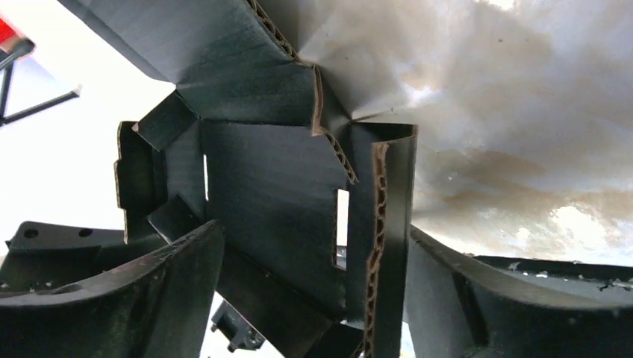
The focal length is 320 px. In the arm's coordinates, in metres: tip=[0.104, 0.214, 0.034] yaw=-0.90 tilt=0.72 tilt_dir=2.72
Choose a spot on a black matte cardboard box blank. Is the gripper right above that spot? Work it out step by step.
Black matte cardboard box blank: at (251, 113)
Going straight down, the gripper lands at: (308, 225)
Error right in the picture: about -0.046 m
Error up in the picture: about 0.026 m
Picture right, in the arm's axes = (cos(yaw), sin(yaw)) = (cos(-0.90), sin(-0.90)) = (0.622, -0.783)
Picture up, in the arm's axes = (-sin(yaw), cos(yaw)) = (0.783, 0.622)
Move = error right * picture right + error up * picture up = -0.046 * (0.622, -0.783) + 0.026 * (0.783, 0.622) = (-0.008, 0.052) m
Target = tip + move = (0.104, 0.214) + (-0.008, 0.052) = (0.096, 0.266) m
Length of the move = sqrt((-0.008)^2 + 0.052^2) = 0.053 m
Lined up (within 0.02 m)? 0.053 >= 0.02, so no
